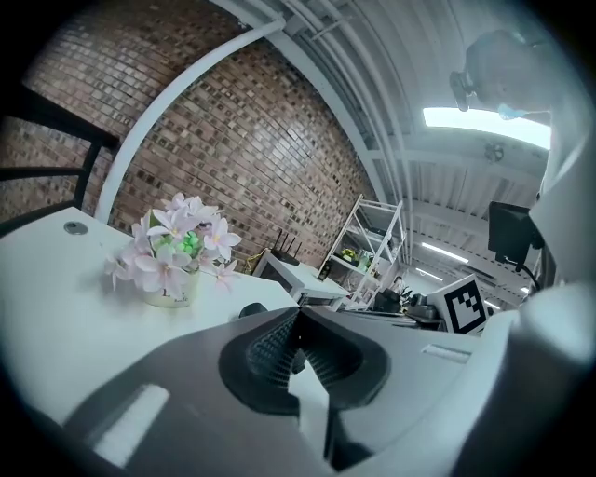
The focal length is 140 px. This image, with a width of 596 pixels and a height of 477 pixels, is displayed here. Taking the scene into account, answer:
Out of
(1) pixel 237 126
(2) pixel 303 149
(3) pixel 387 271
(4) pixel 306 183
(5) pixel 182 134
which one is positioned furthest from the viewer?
(3) pixel 387 271

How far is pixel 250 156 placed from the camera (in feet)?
3.042

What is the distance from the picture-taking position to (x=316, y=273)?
139.9 centimetres

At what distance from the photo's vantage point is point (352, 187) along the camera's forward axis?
1.717 metres

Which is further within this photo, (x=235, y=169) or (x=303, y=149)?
(x=303, y=149)

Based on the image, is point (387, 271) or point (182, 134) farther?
point (387, 271)

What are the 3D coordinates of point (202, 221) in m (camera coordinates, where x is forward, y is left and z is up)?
(0.180, 0.135, 0.024)

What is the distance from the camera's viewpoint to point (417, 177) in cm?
185.5

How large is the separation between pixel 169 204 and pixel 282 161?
106.7 cm

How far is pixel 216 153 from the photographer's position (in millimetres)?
786

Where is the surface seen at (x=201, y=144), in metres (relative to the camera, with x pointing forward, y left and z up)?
(0.709, 0.611, 0.603)

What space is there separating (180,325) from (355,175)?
2.037 metres

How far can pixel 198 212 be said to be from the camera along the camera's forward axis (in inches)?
7.97

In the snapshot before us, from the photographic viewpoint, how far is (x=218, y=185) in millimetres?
869

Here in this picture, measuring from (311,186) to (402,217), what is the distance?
2435 millimetres

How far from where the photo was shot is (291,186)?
1206 millimetres

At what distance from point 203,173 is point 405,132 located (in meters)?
2.327

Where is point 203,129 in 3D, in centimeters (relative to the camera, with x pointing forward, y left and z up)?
(67.7, 59.9, 69.9)

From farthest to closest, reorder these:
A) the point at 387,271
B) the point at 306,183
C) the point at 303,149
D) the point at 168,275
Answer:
the point at 387,271 > the point at 306,183 > the point at 303,149 > the point at 168,275

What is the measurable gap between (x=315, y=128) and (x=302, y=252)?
1.290 meters

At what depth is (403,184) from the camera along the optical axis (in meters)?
2.177

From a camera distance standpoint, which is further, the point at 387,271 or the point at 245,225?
the point at 387,271

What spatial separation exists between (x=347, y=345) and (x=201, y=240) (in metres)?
0.210
